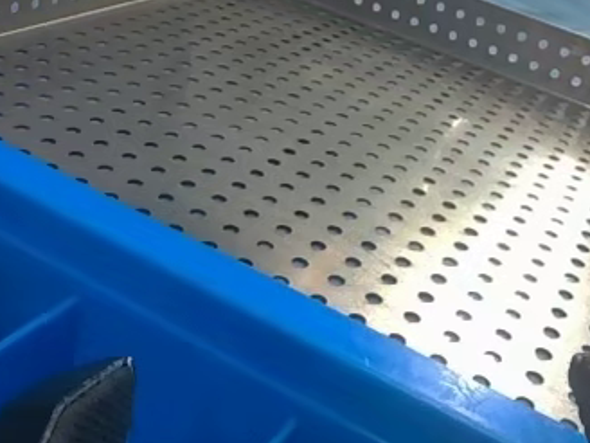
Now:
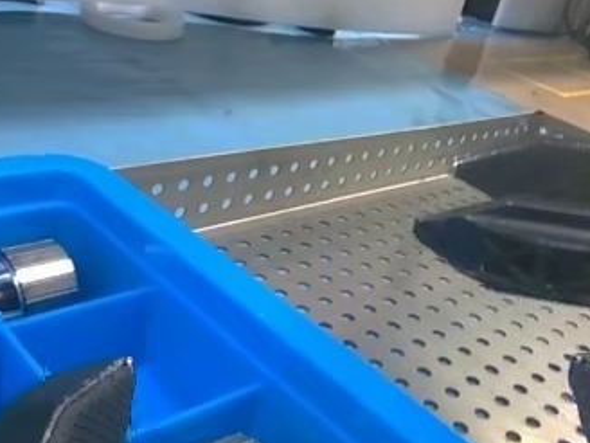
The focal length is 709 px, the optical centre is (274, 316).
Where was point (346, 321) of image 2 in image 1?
[45, 144]
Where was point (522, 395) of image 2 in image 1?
[241, 190]
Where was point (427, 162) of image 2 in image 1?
out of view
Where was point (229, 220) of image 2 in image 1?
out of view
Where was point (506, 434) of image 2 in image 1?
[224, 228]
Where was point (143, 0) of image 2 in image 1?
out of view
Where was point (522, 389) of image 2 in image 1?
[242, 185]
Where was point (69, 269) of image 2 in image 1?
out of view
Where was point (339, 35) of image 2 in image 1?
out of view
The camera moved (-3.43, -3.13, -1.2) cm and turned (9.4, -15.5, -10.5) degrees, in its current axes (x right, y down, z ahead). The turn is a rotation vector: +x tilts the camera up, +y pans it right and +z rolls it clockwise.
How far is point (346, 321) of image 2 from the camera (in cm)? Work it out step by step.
Same point in image 1: (45, 144)
Lens distortion: small
Without the rotation = (45, 144) rotated by (-9.4, 15.5, 10.5) degrees = (269, 249)
Disparity in x = 269 - 346 = -77 px
Pixels from centre = 269 - 274 = -5 px
Depth = (focal length * move right - pixels from centre * move ahead) / disparity = (709 * (-3.43) - (-5) * (-1.2)) / (-77) = (-2431.87 - 6) / (-77) = -2437.87 / (-77) = 31.7 cm
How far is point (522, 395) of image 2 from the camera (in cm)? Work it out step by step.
Same point in image 1: (241, 190)
Lens distortion: small
Without the rotation = (241, 190) rotated by (-9.4, 15.5, 10.5) degrees = (447, 320)
Disparity in x = 447 - 522 = -75 px
Pixels from centre = 447 - 274 = 173 px
Depth = (focal length * move right - pixels from centre * move ahead) / disparity = (709 * (-3.43) - 173 * (-1.2)) / (-75) = (-2431.87 - (-207.6)) / (-75) = -2224.27 / (-75) = 29.7 cm
